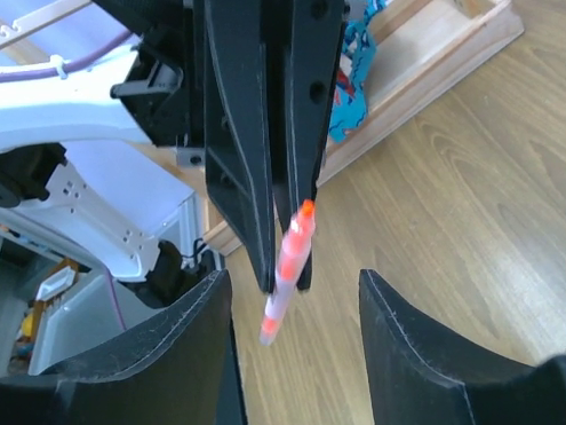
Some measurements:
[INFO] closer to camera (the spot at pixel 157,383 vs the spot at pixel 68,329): spot at pixel 157,383
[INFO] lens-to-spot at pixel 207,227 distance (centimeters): 78.7
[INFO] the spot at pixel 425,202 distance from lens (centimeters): 55.8
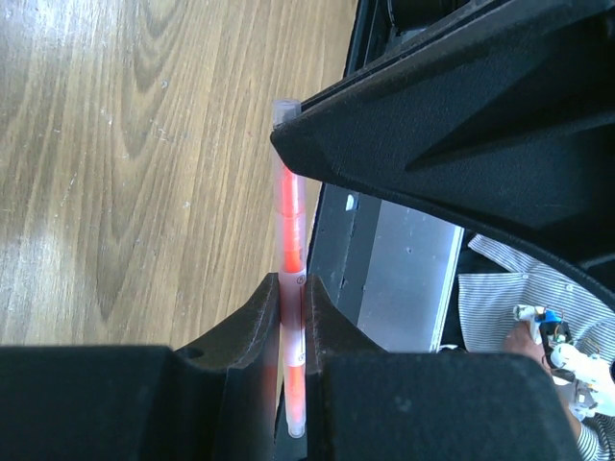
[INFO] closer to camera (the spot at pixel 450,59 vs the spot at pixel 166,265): spot at pixel 450,59
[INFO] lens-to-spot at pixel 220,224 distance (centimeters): 26.3
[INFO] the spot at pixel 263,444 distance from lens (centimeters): 9.4
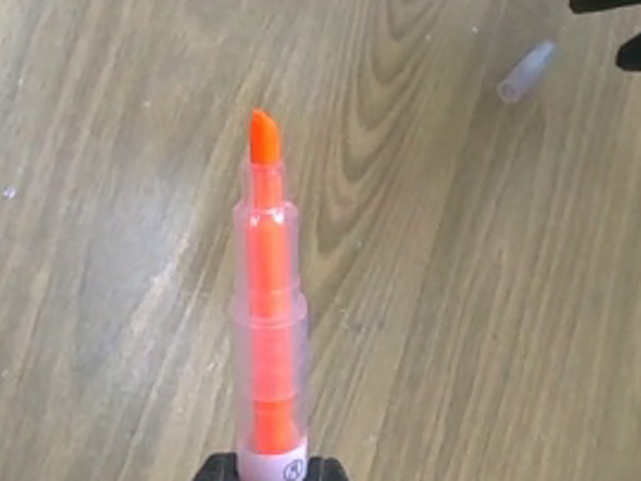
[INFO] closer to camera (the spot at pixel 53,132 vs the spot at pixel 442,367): spot at pixel 53,132
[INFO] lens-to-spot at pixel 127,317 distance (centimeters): 29.5
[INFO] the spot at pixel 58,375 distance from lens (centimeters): 28.0
